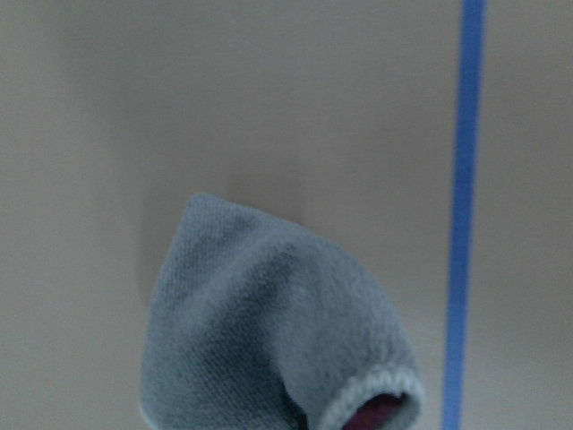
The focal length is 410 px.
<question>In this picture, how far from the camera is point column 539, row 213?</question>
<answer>Estimated at 0.197 metres.</answer>
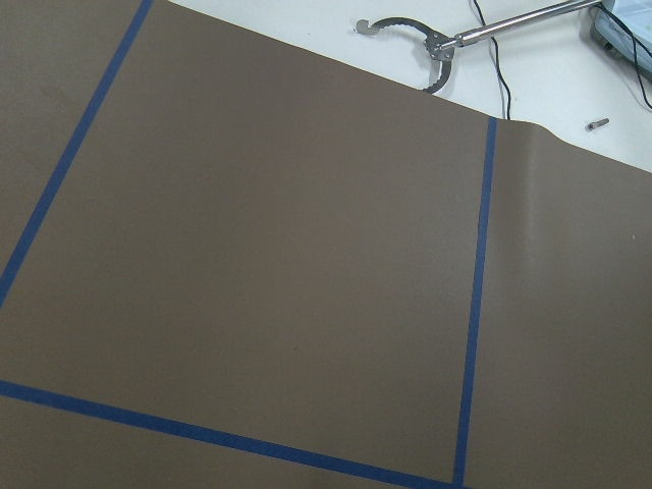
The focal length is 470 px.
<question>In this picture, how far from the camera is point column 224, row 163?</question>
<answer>Estimated at 0.450 metres.</answer>
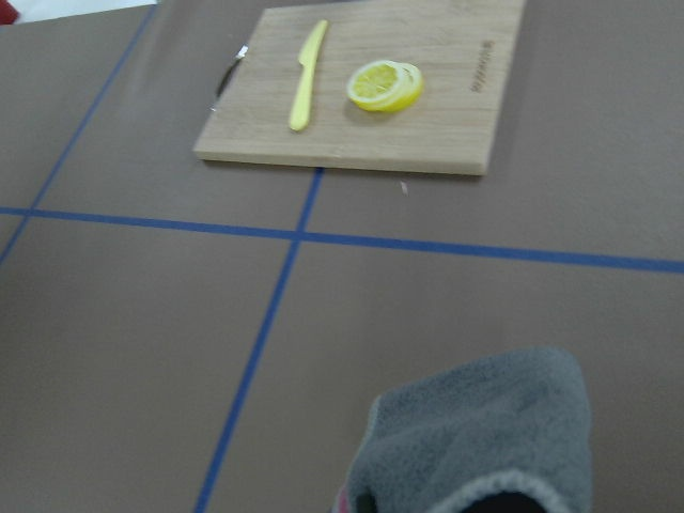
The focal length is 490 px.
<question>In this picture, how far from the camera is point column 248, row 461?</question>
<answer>Estimated at 0.394 metres.</answer>
